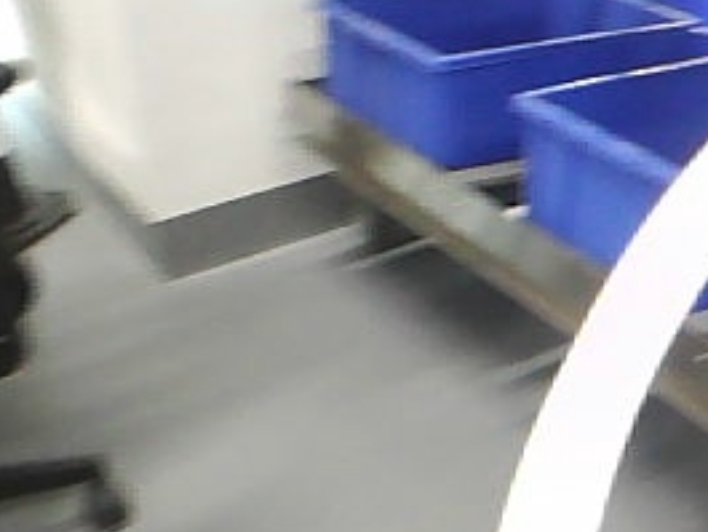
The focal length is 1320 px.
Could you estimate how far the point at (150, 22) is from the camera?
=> Roughly 221 centimeters
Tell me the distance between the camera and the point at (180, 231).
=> Roughly 241 centimeters
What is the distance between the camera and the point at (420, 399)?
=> Roughly 202 centimeters
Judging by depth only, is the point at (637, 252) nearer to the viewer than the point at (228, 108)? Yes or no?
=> Yes
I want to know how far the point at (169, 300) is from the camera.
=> Roughly 237 centimeters
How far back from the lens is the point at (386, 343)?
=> Roughly 218 centimeters
